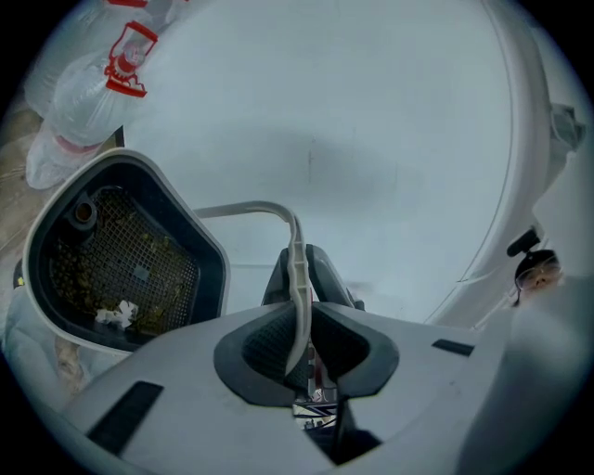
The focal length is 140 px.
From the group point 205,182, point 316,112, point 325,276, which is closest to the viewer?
point 325,276

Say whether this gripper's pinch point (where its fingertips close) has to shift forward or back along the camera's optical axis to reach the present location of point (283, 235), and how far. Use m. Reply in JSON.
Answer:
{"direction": "forward", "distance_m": 0.388}

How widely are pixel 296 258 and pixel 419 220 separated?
2.033ft

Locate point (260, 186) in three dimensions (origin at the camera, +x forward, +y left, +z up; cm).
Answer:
(42.7, 12.2, 16.1)

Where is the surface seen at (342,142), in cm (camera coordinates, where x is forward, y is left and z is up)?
(36.3, -13.0, 28.0)

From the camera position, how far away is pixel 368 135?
348 mm

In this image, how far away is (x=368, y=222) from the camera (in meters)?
0.480

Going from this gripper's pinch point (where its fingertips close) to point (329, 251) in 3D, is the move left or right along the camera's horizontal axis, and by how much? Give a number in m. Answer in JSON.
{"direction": "right", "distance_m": 0.112}

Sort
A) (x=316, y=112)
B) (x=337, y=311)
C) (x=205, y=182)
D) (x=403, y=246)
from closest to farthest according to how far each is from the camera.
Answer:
(x=337, y=311) → (x=316, y=112) → (x=205, y=182) → (x=403, y=246)

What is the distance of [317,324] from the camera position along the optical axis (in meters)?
0.095

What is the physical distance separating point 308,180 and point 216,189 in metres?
0.314

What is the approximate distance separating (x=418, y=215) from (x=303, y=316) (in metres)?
0.621

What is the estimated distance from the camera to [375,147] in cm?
36.3

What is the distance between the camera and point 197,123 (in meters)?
0.321

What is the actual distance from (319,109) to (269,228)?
0.414 metres

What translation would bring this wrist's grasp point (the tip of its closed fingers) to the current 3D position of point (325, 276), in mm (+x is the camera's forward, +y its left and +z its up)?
(17, -17, 16)

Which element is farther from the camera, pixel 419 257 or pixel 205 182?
pixel 419 257

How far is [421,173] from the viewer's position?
38.9 centimetres

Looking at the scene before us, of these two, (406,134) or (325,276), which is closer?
(325,276)

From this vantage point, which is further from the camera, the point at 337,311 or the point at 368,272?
the point at 368,272

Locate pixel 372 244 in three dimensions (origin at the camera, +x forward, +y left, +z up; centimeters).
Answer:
(52.3, -29.8, -3.4)

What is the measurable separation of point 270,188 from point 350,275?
0.488 metres

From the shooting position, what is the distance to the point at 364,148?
1.208ft

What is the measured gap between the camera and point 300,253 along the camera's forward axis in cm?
11.9

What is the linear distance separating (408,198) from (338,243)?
0.321m

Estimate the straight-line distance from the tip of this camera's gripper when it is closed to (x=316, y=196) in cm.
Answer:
38.2

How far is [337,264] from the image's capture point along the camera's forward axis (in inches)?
22.36
